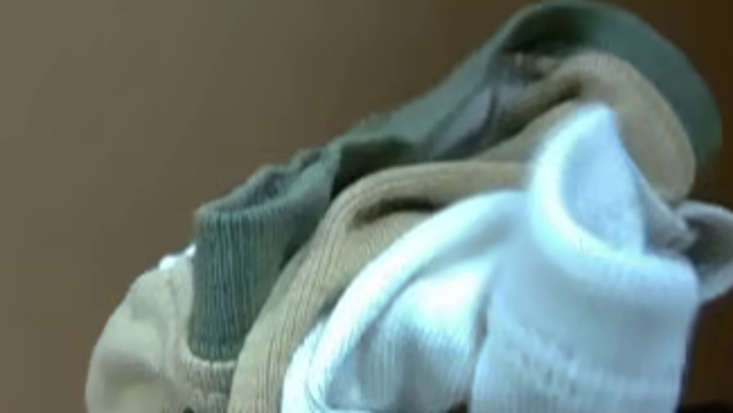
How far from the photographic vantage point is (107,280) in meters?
0.281

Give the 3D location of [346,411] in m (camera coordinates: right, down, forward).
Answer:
(-0.003, 0.023, 0.084)

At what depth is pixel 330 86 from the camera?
0.926 ft

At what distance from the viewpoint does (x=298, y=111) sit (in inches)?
11.10

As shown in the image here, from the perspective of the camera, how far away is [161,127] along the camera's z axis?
0.875 ft

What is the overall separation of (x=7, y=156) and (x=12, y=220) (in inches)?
0.97

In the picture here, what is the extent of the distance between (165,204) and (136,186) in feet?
0.044

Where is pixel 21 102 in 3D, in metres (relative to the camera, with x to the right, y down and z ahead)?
(-0.123, -0.037, 0.246)

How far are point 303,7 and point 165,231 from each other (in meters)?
0.101

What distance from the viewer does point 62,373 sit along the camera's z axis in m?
0.290

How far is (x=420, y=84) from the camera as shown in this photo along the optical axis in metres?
0.293

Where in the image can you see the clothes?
(472,312)

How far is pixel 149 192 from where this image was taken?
0.275m

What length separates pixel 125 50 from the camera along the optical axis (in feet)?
0.826
